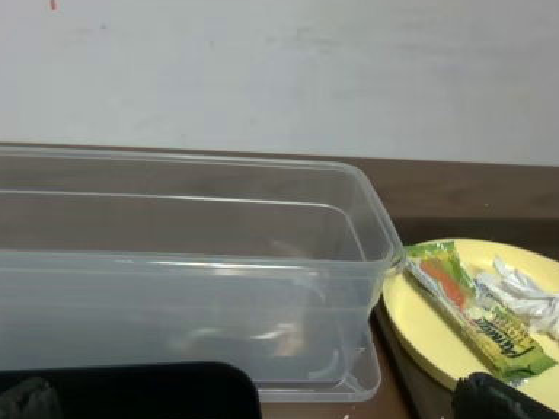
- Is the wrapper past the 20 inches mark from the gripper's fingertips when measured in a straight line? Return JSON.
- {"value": false}
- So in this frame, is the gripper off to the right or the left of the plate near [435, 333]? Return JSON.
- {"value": "left"}
